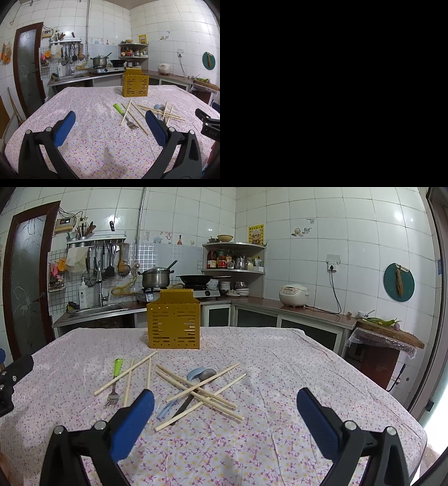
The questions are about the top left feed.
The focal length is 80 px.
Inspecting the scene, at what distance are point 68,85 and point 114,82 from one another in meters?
0.74

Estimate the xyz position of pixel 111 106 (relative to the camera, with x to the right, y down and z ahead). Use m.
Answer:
(0.009, 0.087, 0.388)

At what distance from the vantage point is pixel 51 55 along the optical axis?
105.6 cm

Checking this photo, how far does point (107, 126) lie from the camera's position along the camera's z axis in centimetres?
26.2

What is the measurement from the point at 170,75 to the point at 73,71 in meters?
1.73

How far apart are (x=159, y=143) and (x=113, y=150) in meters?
0.15

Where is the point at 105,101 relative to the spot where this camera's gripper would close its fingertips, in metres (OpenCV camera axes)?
(-0.020, 0.035, 0.300)

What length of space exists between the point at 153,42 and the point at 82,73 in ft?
5.71

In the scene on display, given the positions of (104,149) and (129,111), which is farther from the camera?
(129,111)

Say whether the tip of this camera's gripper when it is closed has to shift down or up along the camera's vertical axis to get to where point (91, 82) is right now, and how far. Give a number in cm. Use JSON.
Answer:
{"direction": "up", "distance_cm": 10.9}

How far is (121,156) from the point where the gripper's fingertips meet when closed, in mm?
132

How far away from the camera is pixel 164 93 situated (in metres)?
0.52

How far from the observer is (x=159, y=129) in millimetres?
68

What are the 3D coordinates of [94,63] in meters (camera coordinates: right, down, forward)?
(-0.243, -0.400, 1.334)

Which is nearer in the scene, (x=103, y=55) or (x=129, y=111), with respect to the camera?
(x=129, y=111)

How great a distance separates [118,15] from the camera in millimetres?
1657

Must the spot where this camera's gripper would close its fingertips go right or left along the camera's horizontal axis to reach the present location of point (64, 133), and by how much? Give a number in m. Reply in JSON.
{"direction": "left", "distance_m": 0.049}

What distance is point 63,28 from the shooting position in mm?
1109

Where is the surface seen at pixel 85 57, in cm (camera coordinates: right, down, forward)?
(-45.9, -57.5, 151.5)

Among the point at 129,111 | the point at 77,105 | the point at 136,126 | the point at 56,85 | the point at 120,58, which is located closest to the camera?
the point at 136,126

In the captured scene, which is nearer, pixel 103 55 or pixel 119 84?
pixel 119 84

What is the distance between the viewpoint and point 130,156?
149 mm

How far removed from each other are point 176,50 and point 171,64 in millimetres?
334

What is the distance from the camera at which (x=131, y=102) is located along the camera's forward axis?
0.42 metres

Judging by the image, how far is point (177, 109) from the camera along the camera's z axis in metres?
0.31

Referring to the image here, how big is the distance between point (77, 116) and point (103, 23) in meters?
1.99

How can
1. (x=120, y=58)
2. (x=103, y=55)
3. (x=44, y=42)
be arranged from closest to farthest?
1. (x=44, y=42)
2. (x=103, y=55)
3. (x=120, y=58)
